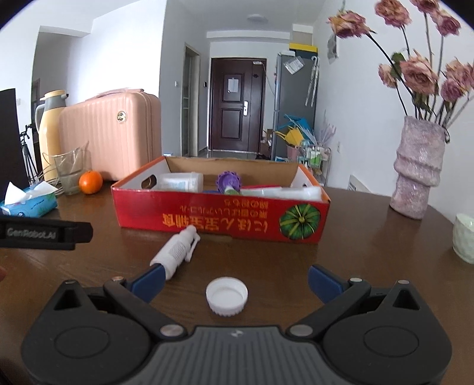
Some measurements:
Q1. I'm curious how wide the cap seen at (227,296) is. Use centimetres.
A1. 4.0 cm

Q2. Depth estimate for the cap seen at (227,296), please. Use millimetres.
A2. 203 mm

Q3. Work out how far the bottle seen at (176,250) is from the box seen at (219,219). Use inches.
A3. 3.2 in

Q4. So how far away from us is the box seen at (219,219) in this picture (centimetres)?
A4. 30.6 cm

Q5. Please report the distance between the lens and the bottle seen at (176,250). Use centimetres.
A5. 24.7 cm

